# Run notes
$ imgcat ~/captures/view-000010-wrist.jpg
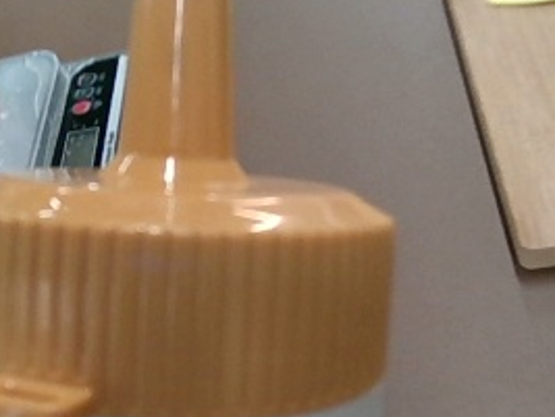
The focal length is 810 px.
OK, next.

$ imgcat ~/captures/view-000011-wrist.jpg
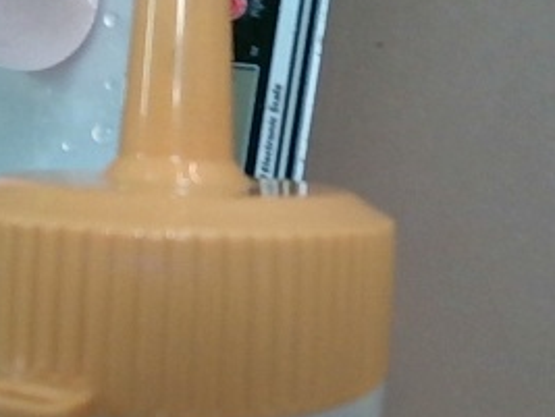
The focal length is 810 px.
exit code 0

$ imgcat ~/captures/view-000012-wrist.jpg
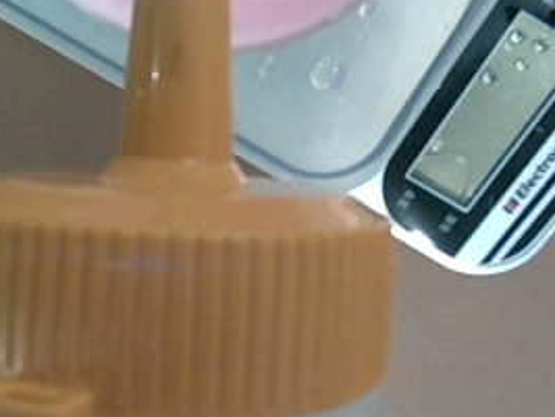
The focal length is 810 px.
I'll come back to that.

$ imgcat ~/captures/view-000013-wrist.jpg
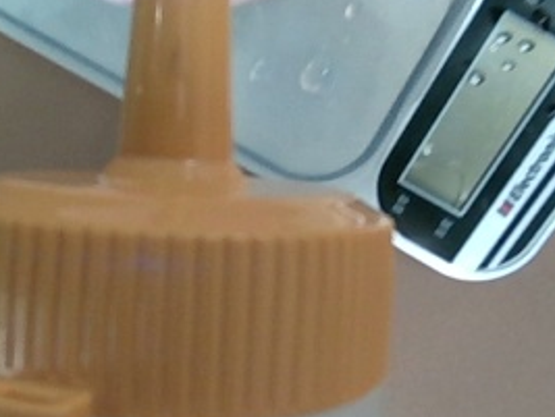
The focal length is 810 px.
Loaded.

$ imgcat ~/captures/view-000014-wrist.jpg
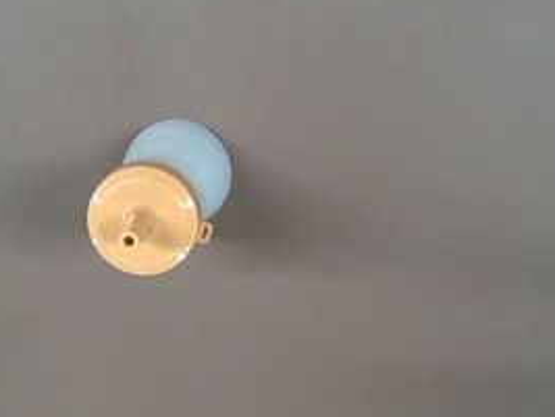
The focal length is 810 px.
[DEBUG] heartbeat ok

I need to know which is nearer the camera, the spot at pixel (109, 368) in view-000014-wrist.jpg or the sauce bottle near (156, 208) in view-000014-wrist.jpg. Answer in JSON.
{"result": "sauce bottle near (156, 208) in view-000014-wrist.jpg"}
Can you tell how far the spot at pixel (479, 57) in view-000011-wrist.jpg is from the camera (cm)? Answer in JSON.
{"result_cm": 33.5}
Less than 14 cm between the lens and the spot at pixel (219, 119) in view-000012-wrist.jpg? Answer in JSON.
{"result": true}
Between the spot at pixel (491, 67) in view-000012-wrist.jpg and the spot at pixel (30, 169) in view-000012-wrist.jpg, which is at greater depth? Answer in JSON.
{"result": "spot at pixel (30, 169) in view-000012-wrist.jpg"}
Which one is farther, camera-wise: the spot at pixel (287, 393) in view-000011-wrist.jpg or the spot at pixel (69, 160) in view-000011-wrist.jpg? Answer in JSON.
{"result": "spot at pixel (69, 160) in view-000011-wrist.jpg"}
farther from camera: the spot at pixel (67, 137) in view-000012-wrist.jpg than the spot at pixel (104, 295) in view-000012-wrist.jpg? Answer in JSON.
{"result": true}
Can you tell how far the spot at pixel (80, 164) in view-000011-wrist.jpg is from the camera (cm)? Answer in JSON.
{"result_cm": 32.4}
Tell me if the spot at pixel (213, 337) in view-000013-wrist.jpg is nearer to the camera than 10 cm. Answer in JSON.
{"result": true}
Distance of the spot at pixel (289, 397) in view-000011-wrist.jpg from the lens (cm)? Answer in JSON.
{"result_cm": 7.8}
